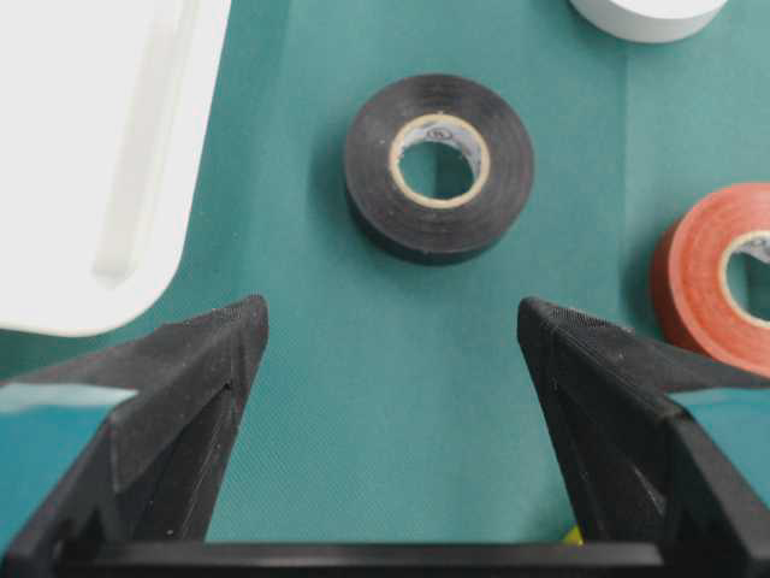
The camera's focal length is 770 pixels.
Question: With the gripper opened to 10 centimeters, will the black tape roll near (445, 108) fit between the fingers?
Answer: Yes.

